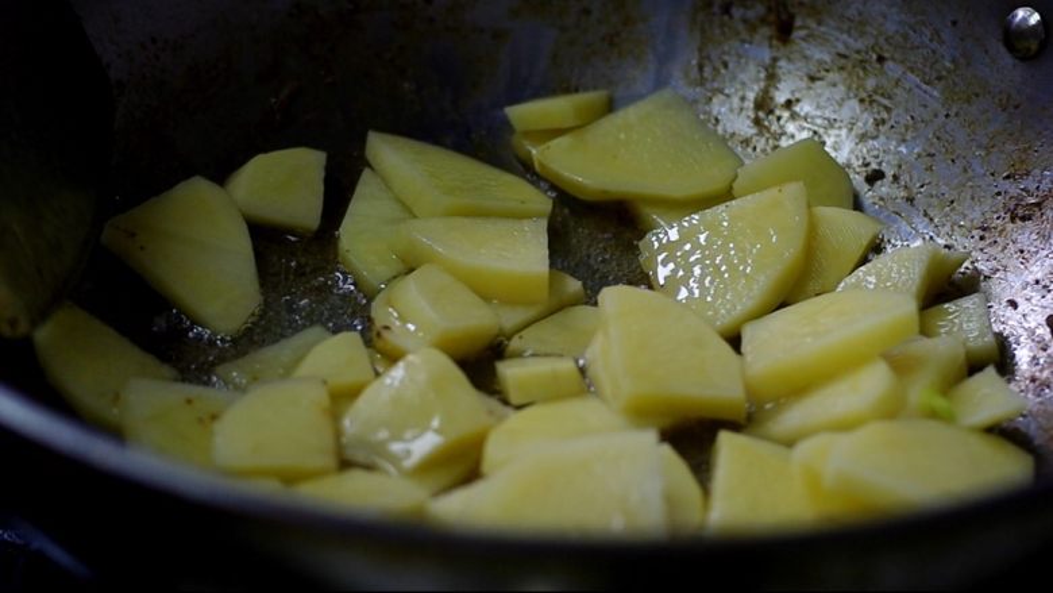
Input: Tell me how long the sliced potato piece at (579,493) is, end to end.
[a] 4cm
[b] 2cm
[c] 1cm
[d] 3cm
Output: [a]
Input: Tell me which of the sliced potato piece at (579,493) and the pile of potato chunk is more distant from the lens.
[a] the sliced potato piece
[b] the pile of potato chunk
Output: [b]
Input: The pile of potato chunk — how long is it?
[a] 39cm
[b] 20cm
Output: [b]
